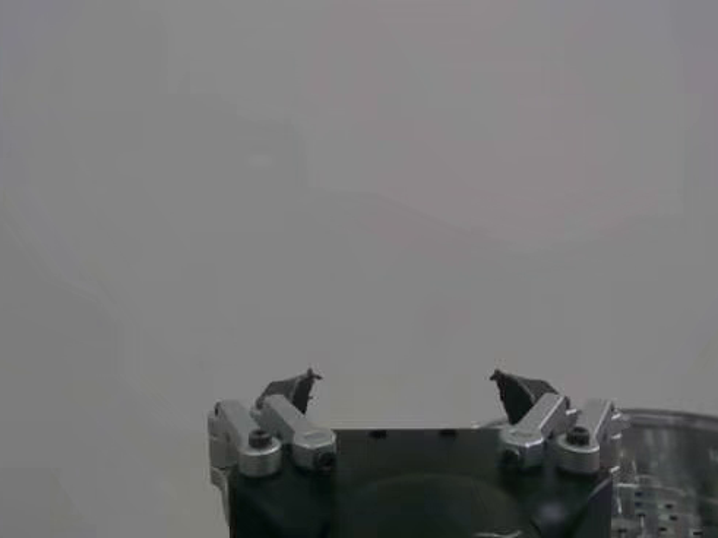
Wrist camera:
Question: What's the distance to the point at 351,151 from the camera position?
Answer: ~62.1 cm

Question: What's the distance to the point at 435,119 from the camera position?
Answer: ~61.7 cm

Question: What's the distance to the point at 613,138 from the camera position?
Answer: ~61.5 cm

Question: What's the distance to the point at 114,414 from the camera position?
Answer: ~63.5 cm

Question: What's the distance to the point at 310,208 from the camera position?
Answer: ~62.5 cm

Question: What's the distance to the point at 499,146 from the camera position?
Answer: ~61.9 cm

